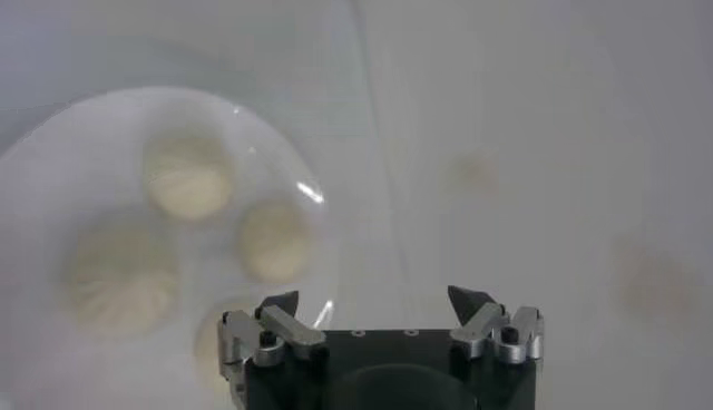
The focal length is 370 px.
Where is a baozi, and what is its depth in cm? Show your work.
Location: (274, 241)
Endpoints: (276, 203), (276, 282)
Apparent size = 282 − 203 = 79 px
Real size ≈ 8.8 cm
Depth = focal length × real size ÷ apparent size = 370 × 8.8 ÷ 79 = 41.2 cm
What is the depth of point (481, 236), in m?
0.477
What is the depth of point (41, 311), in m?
0.252
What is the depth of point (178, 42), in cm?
37.0
